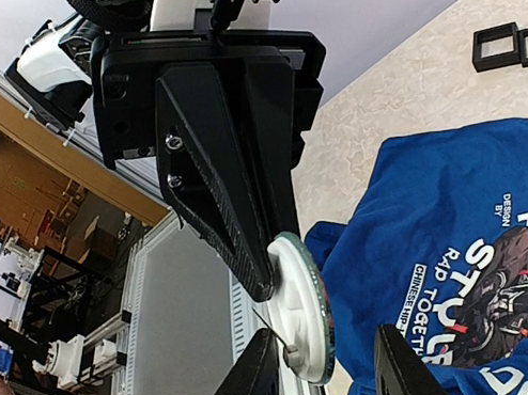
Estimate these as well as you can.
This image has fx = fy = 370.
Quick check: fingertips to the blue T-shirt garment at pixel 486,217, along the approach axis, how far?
0.225 meters in the pointing direction.
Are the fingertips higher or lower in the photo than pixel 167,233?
The fingertips are lower in the photo.
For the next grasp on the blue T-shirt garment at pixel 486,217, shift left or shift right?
My answer: right.
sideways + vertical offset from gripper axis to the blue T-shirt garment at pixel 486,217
Shift 0.176 meters right and 0.120 meters down.
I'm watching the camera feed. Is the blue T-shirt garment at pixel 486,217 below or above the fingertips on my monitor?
The blue T-shirt garment at pixel 486,217 appears above the fingertips in the picture.
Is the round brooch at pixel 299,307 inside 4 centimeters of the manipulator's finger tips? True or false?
True.
